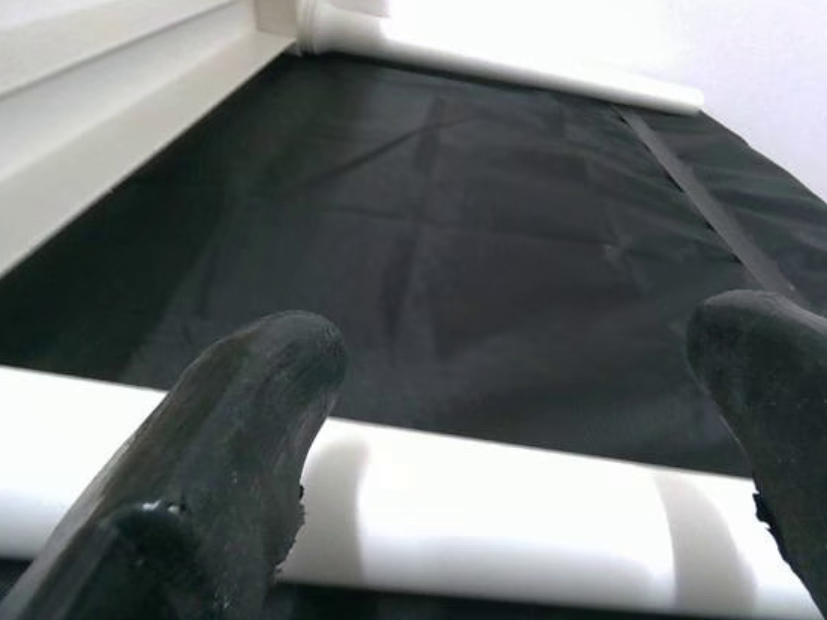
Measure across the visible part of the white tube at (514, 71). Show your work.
True size ≈ 41.4 cm
Edge pixels: (301, 21), (687, 113)
Size in pixels = √((687 - 301)² + (113 - 21)²) = 397 px
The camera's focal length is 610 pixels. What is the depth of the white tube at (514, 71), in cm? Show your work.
Distance = focal length · true size / size in pixels = 610 · 41.4 / 397 = 63.6 cm
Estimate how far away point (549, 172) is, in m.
0.461
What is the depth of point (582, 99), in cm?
65.0
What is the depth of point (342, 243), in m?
0.316
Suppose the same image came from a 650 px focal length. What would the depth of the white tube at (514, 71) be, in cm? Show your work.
Distance = focal length · true size / size in pixels = 650 · 41.4 / 397 = 67.8 cm
